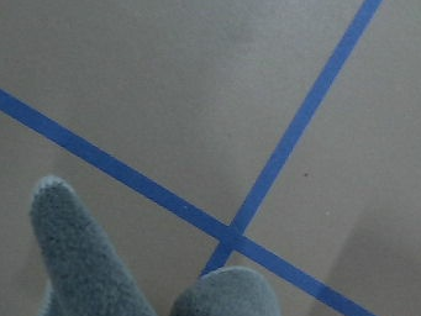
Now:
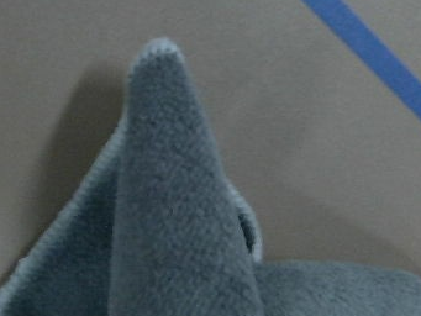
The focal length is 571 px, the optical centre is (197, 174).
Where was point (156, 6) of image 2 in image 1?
out of view
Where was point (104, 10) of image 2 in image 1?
out of view
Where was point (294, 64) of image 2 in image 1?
[45, 174]
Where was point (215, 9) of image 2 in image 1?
out of view
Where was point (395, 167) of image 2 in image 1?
[134, 230]
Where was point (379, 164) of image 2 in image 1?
[122, 230]
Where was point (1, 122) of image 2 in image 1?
out of view
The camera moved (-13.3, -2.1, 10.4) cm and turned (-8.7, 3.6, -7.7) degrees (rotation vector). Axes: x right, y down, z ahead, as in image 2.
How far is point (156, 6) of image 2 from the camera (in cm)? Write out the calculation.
Match in image 1: out of view, so can't triangulate
Depth by eye: about 18.3 cm
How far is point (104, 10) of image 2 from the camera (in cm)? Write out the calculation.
Match in image 1: out of view, so can't triangulate
Depth by eye: about 17.9 cm
